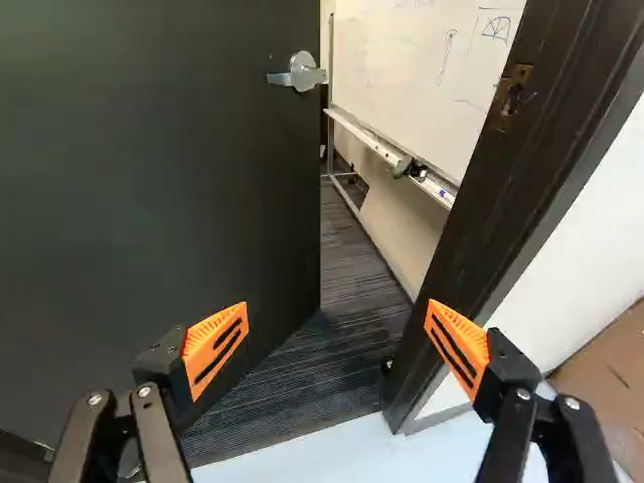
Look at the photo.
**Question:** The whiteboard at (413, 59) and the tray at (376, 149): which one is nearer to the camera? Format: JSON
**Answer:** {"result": "whiteboard"}

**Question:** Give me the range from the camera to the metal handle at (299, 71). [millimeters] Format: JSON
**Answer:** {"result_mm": 556}

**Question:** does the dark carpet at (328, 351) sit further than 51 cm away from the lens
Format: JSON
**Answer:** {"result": true}

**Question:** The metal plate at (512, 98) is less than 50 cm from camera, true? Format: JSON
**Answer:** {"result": true}

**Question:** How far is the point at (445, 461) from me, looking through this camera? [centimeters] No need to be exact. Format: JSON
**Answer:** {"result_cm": 74}

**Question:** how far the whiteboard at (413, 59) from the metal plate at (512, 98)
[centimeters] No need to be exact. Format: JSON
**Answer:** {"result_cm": 84}

